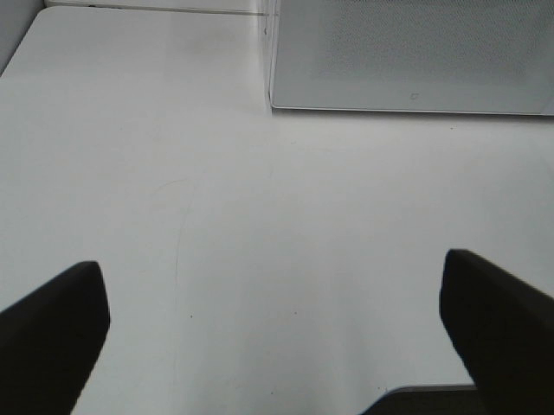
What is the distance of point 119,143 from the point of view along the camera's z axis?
1.624 ft

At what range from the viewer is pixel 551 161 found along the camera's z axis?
0.515 meters

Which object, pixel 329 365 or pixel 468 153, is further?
pixel 468 153

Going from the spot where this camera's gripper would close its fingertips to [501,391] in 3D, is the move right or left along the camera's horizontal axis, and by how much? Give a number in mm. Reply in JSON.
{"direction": "right", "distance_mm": 50}

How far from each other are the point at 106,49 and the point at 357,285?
0.478m

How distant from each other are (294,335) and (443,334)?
129 mm

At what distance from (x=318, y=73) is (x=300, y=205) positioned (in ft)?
0.521

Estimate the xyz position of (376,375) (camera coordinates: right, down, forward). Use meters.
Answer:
(0.082, 0.151, 0.347)

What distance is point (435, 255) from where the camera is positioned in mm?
422

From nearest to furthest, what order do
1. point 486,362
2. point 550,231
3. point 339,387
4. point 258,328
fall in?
point 486,362
point 339,387
point 258,328
point 550,231

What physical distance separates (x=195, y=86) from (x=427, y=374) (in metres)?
0.428

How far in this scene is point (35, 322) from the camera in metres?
0.089

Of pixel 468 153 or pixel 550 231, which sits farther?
pixel 468 153

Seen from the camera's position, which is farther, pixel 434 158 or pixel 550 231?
pixel 434 158

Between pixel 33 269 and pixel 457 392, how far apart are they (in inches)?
14.78

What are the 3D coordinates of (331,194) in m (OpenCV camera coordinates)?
(0.062, 0.007, 0.463)

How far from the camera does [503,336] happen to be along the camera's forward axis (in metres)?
0.094

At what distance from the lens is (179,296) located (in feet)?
1.244

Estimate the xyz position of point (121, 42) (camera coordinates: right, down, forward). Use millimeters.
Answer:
(-222, -212, 624)

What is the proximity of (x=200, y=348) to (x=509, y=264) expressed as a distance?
0.303 meters

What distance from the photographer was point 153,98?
1.801 feet

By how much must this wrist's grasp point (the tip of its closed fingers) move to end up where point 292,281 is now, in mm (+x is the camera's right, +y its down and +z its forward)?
(16, 54, 274)

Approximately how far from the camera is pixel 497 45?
0.474 metres

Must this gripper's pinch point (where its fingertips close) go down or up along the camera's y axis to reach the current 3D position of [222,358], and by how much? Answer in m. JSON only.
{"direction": "down", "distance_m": 0.106}

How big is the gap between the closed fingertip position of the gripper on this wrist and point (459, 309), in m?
0.049

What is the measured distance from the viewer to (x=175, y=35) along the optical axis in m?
0.645

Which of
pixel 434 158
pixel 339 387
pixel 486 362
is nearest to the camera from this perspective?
pixel 486 362
